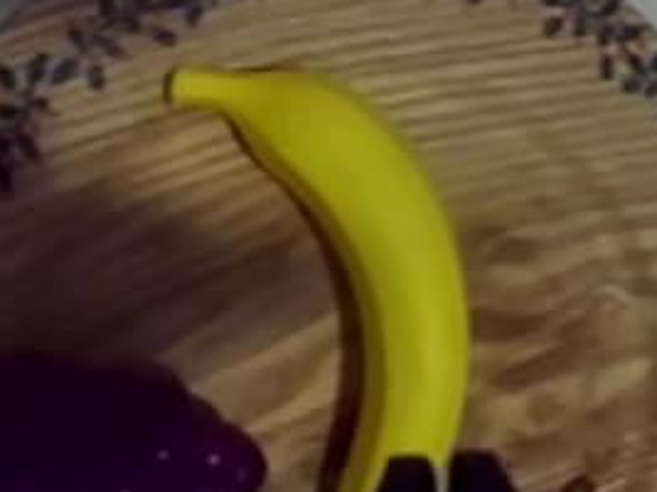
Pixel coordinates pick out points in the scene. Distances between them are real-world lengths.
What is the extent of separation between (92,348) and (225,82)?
91 millimetres

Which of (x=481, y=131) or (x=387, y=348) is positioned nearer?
(x=387, y=348)

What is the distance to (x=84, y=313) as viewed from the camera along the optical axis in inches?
11.33

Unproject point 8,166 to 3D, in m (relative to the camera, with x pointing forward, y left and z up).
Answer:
(0.275, 0.096, 0.025)

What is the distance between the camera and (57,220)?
11.08 inches

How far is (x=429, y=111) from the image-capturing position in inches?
11.90

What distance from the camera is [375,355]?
0.279 metres

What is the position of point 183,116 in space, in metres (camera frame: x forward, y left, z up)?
(0.287, 0.044, 0.039)

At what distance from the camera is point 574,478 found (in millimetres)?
326

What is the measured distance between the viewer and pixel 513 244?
31.5cm

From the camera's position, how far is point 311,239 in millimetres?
301

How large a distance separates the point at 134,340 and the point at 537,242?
5.39 inches

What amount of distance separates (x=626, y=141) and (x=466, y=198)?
0.198 feet

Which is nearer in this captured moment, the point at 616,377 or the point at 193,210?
the point at 193,210

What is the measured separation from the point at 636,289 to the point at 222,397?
14.8 cm

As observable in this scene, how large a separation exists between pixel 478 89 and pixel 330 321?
89 millimetres

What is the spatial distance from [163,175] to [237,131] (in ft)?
0.086

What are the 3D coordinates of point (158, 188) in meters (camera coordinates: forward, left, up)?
(0.288, 0.052, 0.018)

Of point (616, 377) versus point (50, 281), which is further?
point (616, 377)

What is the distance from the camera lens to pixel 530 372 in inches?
12.62

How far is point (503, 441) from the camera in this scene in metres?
0.321
